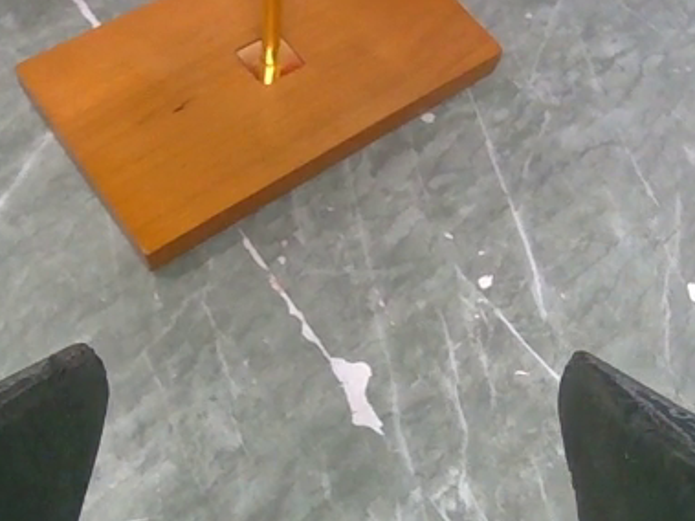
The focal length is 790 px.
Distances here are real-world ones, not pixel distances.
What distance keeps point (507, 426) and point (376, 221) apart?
113mm

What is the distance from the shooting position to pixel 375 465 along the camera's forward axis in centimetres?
33.2

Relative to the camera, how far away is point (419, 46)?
1.326ft

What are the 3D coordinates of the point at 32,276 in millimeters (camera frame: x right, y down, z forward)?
(-139, 7, 352)

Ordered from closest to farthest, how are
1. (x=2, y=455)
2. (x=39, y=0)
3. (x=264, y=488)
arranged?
(x=2, y=455), (x=264, y=488), (x=39, y=0)

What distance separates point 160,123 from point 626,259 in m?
0.233

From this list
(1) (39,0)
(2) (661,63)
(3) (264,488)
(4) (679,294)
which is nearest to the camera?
(3) (264,488)

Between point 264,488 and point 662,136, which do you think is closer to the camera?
point 264,488

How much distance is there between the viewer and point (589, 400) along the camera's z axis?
0.422 feet

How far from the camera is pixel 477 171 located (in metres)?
0.400

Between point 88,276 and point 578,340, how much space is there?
0.225m

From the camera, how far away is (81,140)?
0.361 m

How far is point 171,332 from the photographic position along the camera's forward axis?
34.7 centimetres

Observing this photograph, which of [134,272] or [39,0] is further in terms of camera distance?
[39,0]

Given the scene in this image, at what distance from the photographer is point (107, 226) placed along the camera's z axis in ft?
1.200

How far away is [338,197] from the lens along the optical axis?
38.5 cm

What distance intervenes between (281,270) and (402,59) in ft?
0.411

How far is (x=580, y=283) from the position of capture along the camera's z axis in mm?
379

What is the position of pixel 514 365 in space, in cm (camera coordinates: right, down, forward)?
(7.6, 4.8, 35.7)

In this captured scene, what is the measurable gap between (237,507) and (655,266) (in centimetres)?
22.9

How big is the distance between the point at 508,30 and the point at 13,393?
15.20 inches

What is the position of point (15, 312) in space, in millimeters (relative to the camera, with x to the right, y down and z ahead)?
(-143, 23, 344)

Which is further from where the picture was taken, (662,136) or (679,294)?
(662,136)
